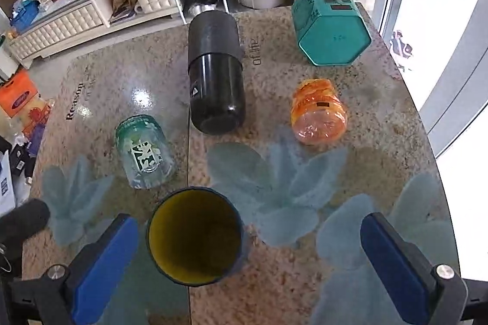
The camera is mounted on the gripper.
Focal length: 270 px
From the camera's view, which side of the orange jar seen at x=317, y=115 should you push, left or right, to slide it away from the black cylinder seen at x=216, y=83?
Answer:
left
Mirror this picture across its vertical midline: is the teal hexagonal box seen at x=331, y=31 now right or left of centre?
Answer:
left
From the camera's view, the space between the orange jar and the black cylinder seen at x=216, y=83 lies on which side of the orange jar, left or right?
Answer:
left
